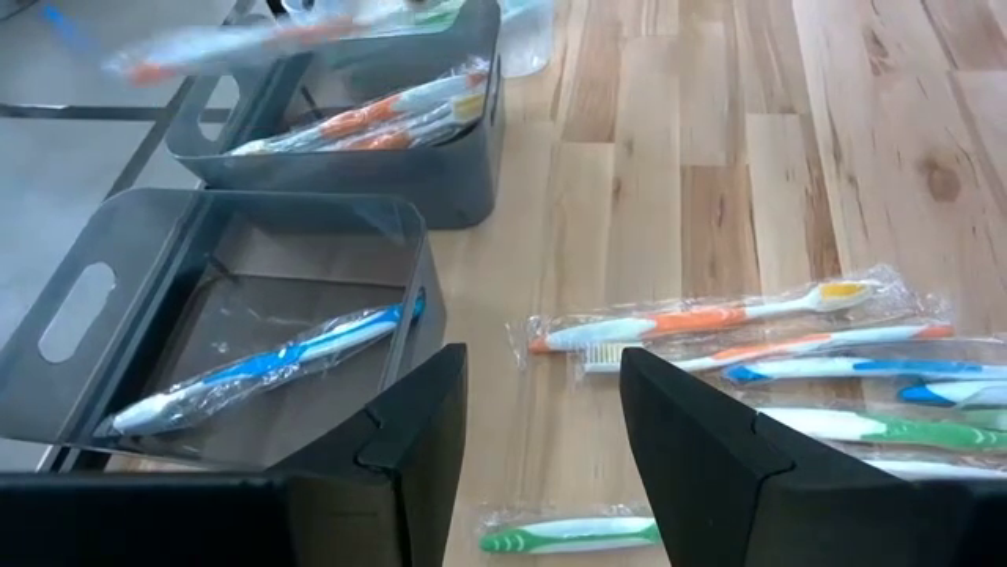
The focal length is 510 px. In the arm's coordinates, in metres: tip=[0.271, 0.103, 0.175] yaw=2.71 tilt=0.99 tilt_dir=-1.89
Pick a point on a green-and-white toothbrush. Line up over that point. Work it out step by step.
Green-and-white toothbrush: at (586, 534)
Where the gripper would land: (590, 531)
Gap right in the picture ≈ -0.003 m
Gap up in the picture ≈ -0.001 m
Picture right, in the arm's axes = (cos(yaw), sin(yaw)) = (cos(2.71), sin(2.71)) = (-0.908, 0.418)
Picture up, in the arm's axes = (-sin(yaw), cos(yaw)) = (-0.418, -0.908)
Move = gap right × picture right + gap up × picture up = -0.003 × (-0.908, 0.418) + (-0.001) × (-0.418, -0.908) = (0.003, 0.000) m
New position = tip + move = (0.271, 0.103) + (0.003, 0.000) = (0.274, 0.103) m
Length of the move = √(0.003² + 0.000²) = 0.003 m
Lined up already (within 0.02 m)? 0.003 < 0.02, so yes
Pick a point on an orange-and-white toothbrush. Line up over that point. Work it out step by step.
Orange-and-white toothbrush: at (837, 296)
Where the gripper would land: (590, 531)
Gap right in the picture ≈ 0.143 m
Gap up in the picture ≈ 0.109 m
Picture right, in the arm's axes = (cos(yaw), sin(yaw)) = (cos(2.71), sin(2.71)) = (-0.908, 0.418)
Picture up, in the arm's axes = (-sin(yaw), cos(yaw)) = (-0.418, -0.908)
Move = gap right × picture right + gap up × picture up = 0.143 × (-0.908, 0.418) + 0.109 × (-0.418, -0.908) = (-0.175, -0.039) m
New position = tip + move = (0.271, 0.103) + (-0.175, -0.039) = (0.096, 0.064) m
Length of the move = √((-0.175)² + (-0.039)²) = 0.179 m
Lined up already (within 0.02 m)? 0.179 ≥ 0.02, so no
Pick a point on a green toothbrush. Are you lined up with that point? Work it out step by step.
Green toothbrush: at (826, 424)
Where the gripper would land: (590, 531)
Gap right in the picture ≈ 0.117 m
Gap up in the picture ≈ 0.043 m
Picture right, in the arm's axes = (cos(yaw), sin(yaw)) = (cos(2.71), sin(2.71)) = (-0.908, 0.418)
Picture up, in the arm's axes = (-sin(yaw), cos(yaw)) = (-0.418, -0.908)
Move = gap right × picture right + gap up × picture up = 0.117 × (-0.908, 0.418) + 0.043 × (-0.418, -0.908) = (-0.124, 0.010) m
New position = tip + move = (0.271, 0.103) + (-0.124, 0.010) = (0.147, 0.113) m
Length of the move = √((-0.124)² + 0.010²) = 0.124 m
Lined up (within 0.02 m)? 0.124 ≥ 0.02, so no
